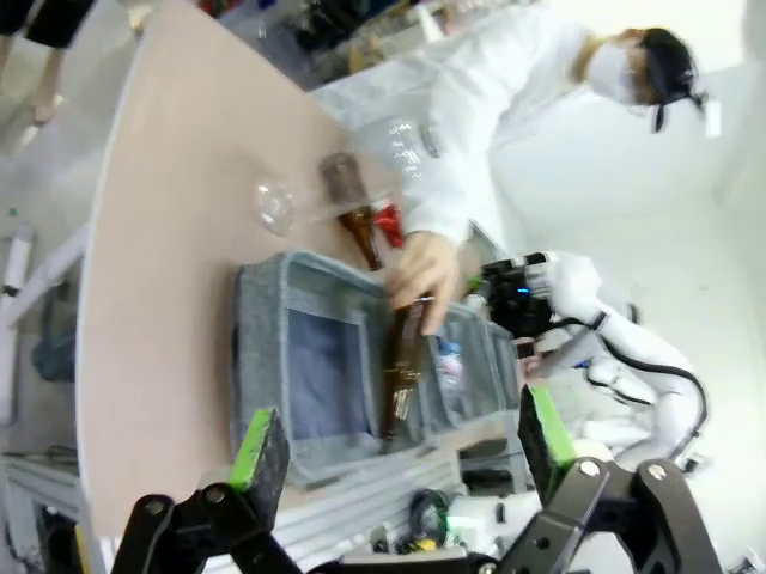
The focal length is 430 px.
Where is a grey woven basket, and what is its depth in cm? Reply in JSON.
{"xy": [312, 317], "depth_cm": 54.0}
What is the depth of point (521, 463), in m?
2.06
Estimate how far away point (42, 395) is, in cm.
83.5
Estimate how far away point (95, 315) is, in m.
0.29
